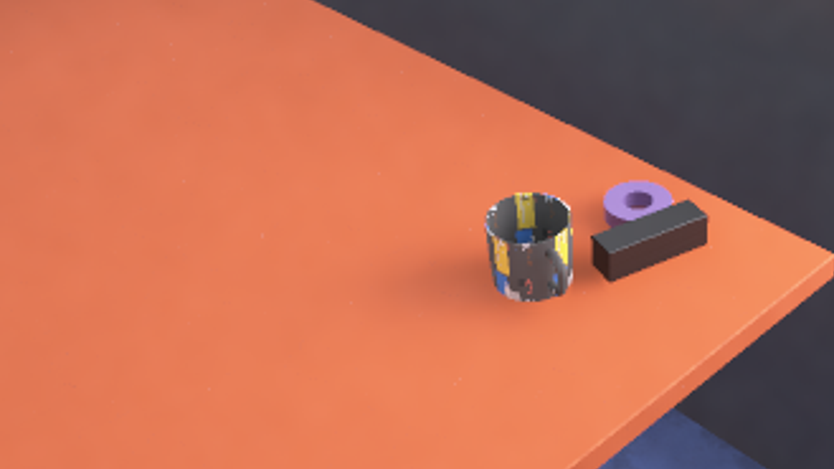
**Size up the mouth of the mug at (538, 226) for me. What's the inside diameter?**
0.08 m

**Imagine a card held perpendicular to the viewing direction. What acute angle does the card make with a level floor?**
53 deg

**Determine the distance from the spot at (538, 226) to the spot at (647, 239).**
0.11 m

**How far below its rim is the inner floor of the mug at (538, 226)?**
0.07 m

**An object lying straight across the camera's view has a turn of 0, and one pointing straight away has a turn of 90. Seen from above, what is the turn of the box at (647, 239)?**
23 deg

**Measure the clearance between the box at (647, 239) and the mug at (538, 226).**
0.02 m

